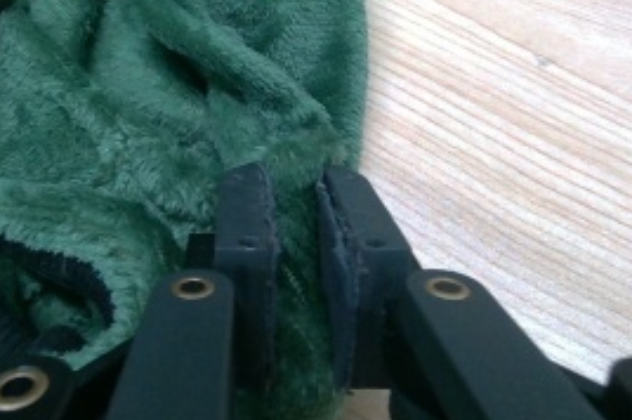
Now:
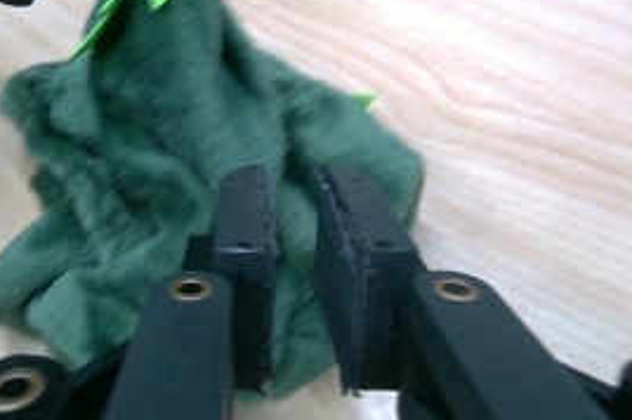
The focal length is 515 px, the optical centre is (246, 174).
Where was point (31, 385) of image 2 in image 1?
on the gripper
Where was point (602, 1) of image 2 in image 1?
[464, 48]
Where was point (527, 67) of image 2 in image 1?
hidden
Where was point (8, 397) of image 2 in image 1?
on the gripper
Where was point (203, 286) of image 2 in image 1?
on the gripper
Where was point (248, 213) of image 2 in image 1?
on the gripper
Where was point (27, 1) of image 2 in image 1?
moved
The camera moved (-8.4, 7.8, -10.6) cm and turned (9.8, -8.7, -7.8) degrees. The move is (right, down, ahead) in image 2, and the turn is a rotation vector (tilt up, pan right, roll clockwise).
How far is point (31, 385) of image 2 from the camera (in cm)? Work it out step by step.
Match in image 1: it moves with the camera, so can't triangulate
Depth ≈ 5.7 cm
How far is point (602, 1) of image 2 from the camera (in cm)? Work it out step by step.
Match in image 1: (464, 48)
Lens distortion: small
With the camera's turn undone = (464, 48) rotated by (-9.8, 8.7, 7.8) degrees = (567, 170)
Shift in y = 170 - 1 = 169 px
Pixels from centre = 170 - 174 = -4 px
Depth = (focal length * move down - pixels from centre * move ahead) / shift = (515 * 7.8 - (-4) * (-10.6)) / 169 = (4017 - 42.4) / 169 = 3974.6 / 169 = 23.5 cm
